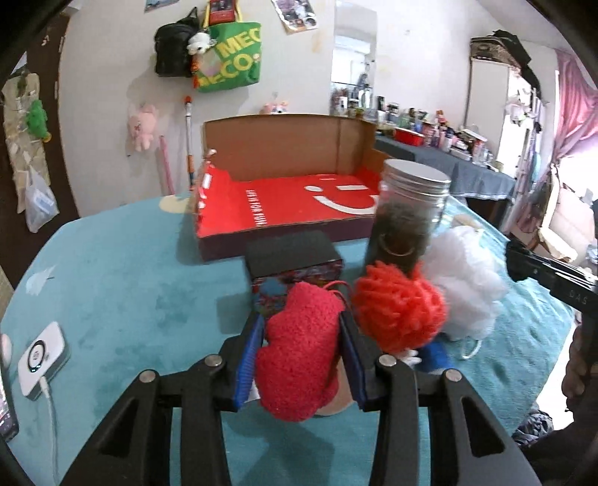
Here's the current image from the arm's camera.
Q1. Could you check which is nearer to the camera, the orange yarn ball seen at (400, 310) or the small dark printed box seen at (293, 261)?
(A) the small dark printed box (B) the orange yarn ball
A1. (B) the orange yarn ball

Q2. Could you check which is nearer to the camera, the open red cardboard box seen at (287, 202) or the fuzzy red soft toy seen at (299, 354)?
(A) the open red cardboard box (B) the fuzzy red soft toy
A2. (B) the fuzzy red soft toy

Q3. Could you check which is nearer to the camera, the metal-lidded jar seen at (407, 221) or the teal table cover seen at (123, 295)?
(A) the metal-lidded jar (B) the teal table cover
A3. (A) the metal-lidded jar

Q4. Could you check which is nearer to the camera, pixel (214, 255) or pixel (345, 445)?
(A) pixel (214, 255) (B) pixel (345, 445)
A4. (B) pixel (345, 445)

